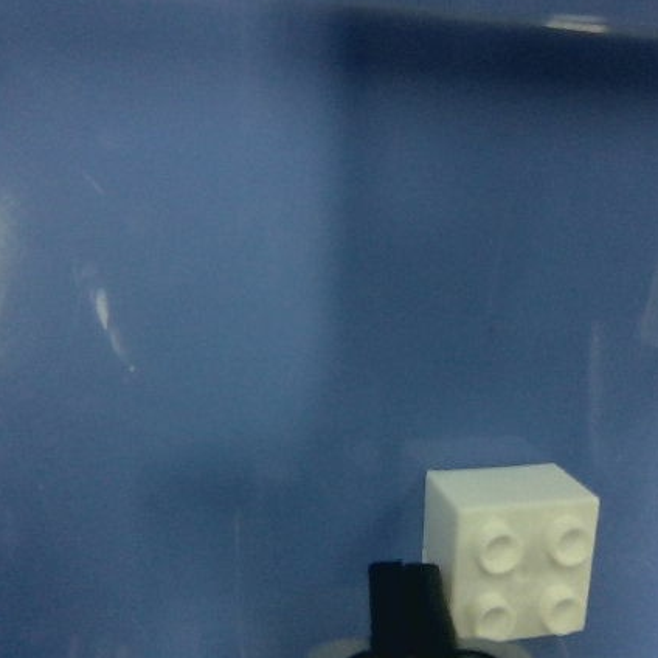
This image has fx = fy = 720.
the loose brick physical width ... 3.7 cm
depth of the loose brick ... 14.6 cm
